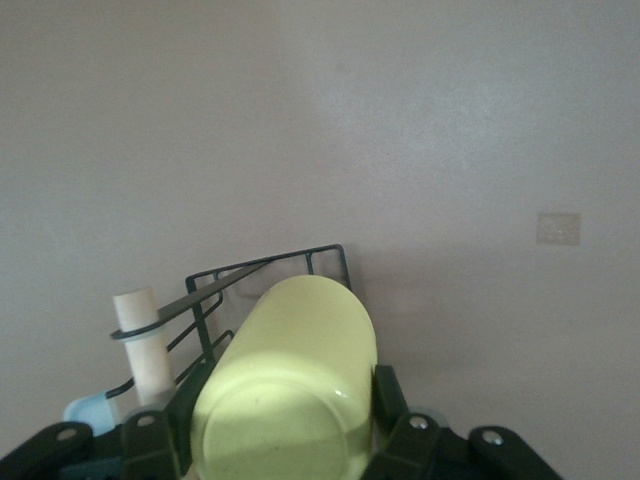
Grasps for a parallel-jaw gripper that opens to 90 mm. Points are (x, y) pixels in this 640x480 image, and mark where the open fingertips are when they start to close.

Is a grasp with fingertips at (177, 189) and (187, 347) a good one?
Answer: No

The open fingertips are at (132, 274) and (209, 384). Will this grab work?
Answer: Yes

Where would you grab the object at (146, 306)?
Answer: [[146, 234], [177, 418]]

